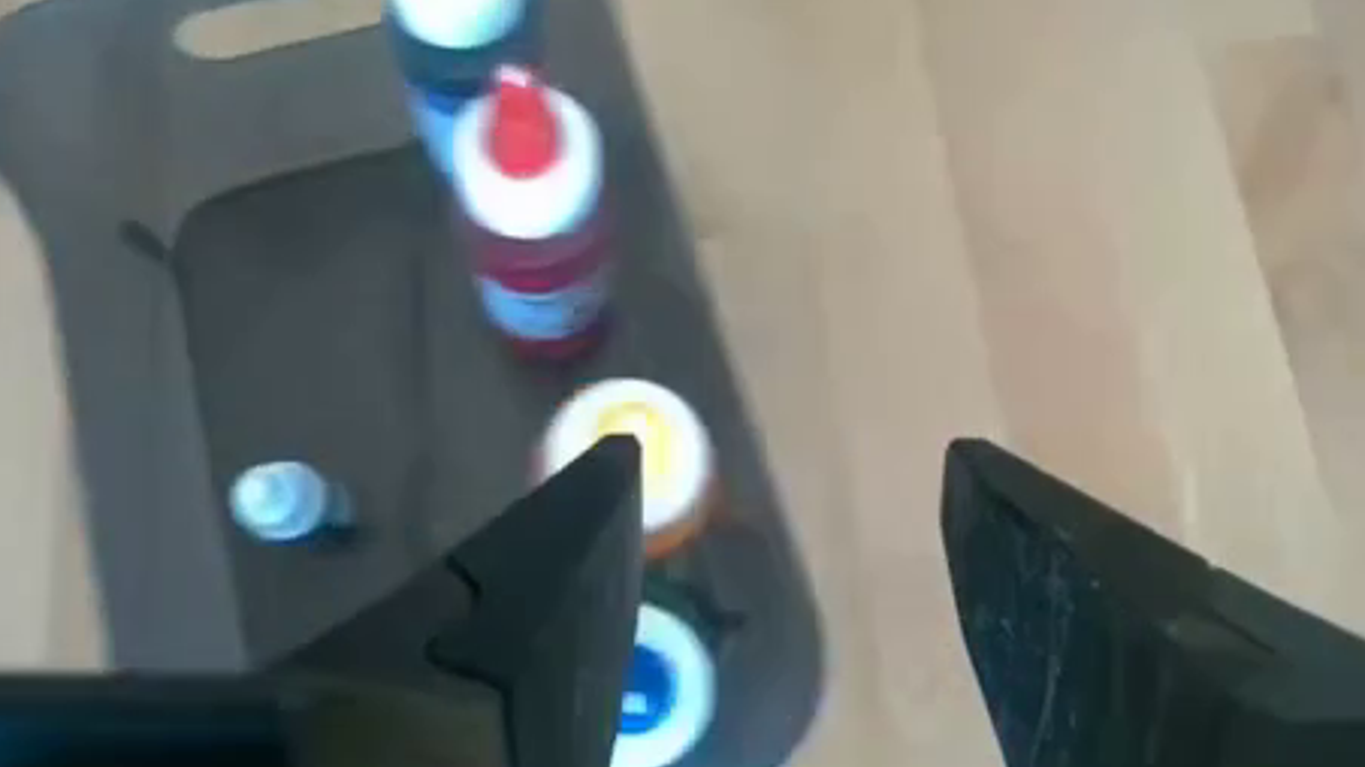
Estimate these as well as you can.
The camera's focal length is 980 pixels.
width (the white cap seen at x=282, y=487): 2.0 cm
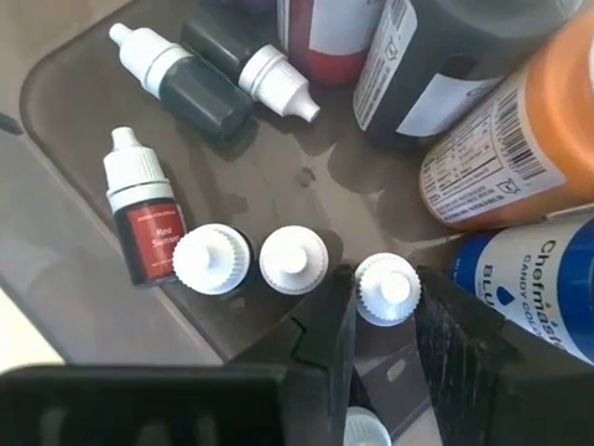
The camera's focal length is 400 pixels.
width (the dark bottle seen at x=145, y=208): 1.7 cm
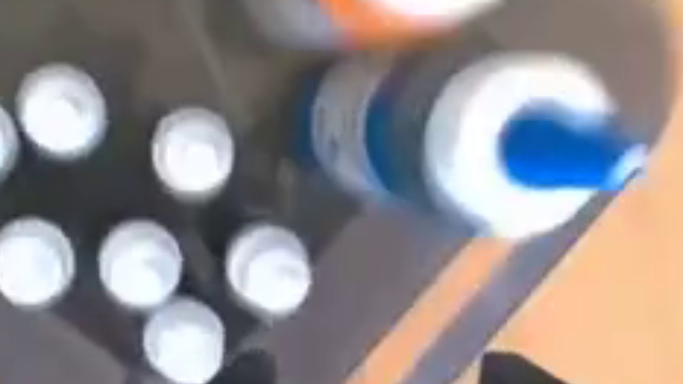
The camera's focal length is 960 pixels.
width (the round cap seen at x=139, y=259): 1.9 cm
